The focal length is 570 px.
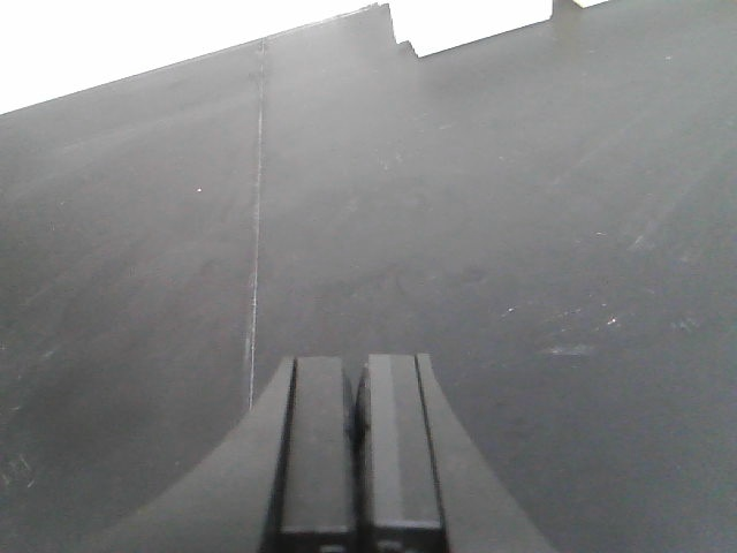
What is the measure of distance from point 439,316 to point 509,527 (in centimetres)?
22.6

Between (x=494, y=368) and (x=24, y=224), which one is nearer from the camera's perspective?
(x=494, y=368)

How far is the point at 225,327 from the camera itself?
32.9cm

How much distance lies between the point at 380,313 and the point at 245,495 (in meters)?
0.235

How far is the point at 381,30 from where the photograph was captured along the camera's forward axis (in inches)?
25.01

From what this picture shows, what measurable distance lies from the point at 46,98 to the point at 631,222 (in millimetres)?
710

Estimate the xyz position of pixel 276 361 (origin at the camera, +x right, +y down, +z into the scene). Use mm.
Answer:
(-41, 58, 298)

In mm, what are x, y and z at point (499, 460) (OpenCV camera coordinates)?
(57, 83, 226)

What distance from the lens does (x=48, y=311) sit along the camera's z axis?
1.275 ft

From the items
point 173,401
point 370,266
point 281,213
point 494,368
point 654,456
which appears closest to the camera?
point 654,456

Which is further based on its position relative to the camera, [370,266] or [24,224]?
[24,224]

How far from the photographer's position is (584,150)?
1.213 ft

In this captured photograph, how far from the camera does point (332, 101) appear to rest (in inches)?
20.93

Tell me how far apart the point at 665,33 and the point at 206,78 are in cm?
46.5

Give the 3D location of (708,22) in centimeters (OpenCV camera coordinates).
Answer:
(28.4, -18.3, 45.8)

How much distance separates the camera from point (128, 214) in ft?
1.525

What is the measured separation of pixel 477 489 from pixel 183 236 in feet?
1.229

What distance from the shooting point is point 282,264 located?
36.2 cm

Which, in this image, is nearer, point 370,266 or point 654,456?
point 654,456

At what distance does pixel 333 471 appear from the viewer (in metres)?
0.082

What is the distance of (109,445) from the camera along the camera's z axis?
0.929ft

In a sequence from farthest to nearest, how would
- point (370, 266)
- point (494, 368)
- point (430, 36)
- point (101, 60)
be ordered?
point (101, 60)
point (430, 36)
point (370, 266)
point (494, 368)

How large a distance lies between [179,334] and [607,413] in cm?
23.1
